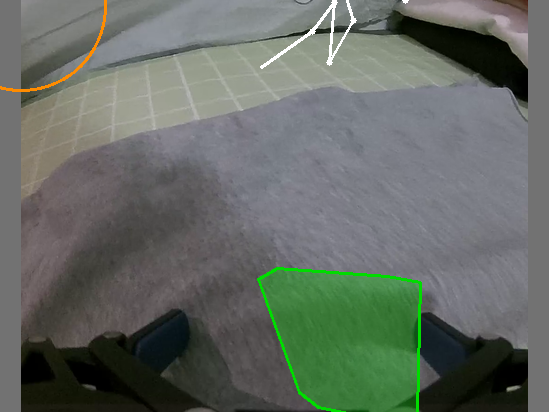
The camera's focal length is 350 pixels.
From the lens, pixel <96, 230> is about 17.7 cm away.
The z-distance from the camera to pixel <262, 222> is 19.0 cm.
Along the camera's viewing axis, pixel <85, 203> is 18.9 cm out.
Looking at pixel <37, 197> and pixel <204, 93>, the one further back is pixel <204, 93>.
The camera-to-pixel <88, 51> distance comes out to 36.3 cm.
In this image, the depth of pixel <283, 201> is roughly 20.3 cm.
